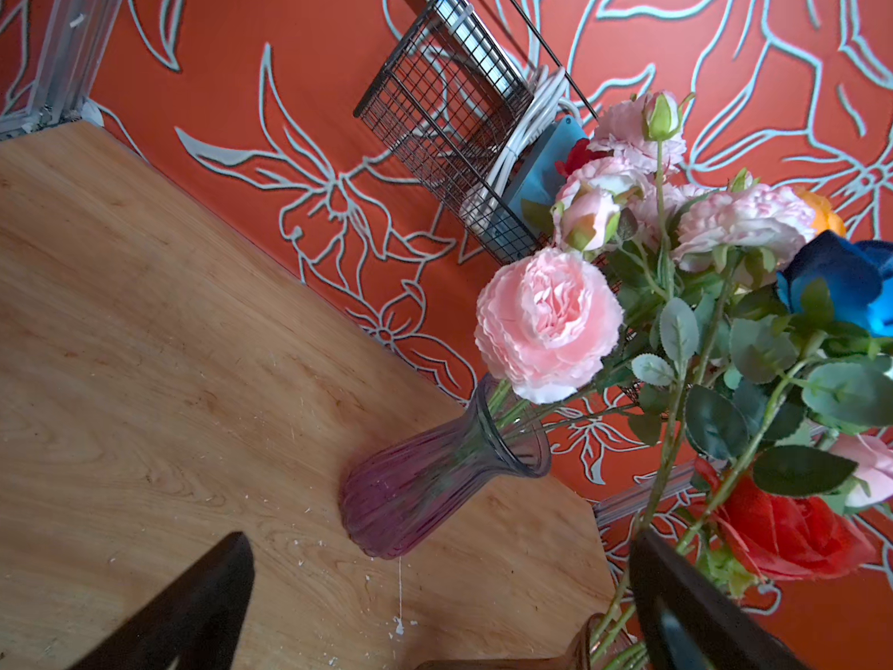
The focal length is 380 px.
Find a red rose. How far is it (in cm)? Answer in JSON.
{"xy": [789, 537], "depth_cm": 19.8}
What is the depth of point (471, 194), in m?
0.40
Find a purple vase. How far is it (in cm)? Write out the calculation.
Pixel: (412, 484)
Edges: (343, 521), (533, 415)
Span in the image = sqrt((533 - 343)^2 + (521 - 415)^2) = 218 px
Real span ≈ 22.9 cm
Distance from the camera = focal length * real span / span in the image = 380 * 22.9 / 218 = 39.9 cm
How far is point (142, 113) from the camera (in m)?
0.49
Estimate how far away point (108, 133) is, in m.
0.49
